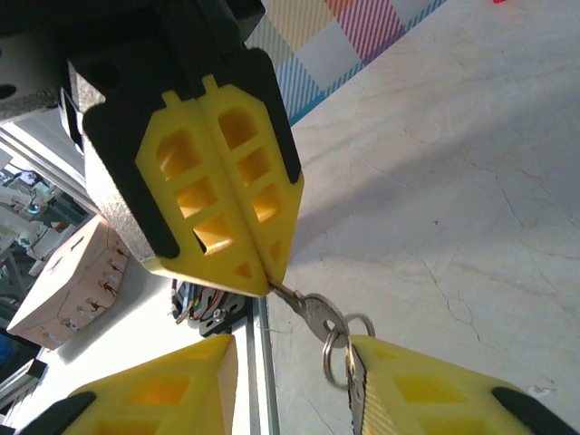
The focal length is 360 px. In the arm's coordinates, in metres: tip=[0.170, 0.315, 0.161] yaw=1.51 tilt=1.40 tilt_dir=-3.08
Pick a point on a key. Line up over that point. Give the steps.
Key: at (313, 307)
Spot straight below the gripper: below the picture
Error right in the picture ≈ 0.008 m
Error up in the picture ≈ 0.011 m
Picture right, in the arm's axes = (cos(yaw), sin(yaw)) = (cos(1.51), sin(1.51)) = (0.061, 0.998)
Picture up, in the arm's axes = (-sin(yaw), cos(yaw)) = (-0.998, 0.061)
Move = error right × picture right + error up × picture up = 0.008 × (0.061, 0.998) + 0.011 × (-0.998, 0.061) = (-0.010, 0.009) m
Target = tip + move = (0.170, 0.315) + (-0.010, 0.009) = (0.160, 0.324) m
Length of the move = √((-0.010)² + 0.009²) = 0.013 m
Lined up already (within 0.02 m)? 0.013 < 0.02, so yes
